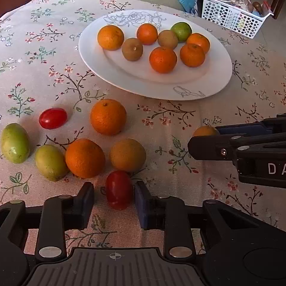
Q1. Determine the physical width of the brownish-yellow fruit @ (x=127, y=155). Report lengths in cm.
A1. About 2.8 cm across.

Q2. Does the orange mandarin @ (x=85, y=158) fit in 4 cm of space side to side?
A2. yes

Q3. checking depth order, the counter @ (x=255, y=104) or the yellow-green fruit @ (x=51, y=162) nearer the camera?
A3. The yellow-green fruit sits closer.

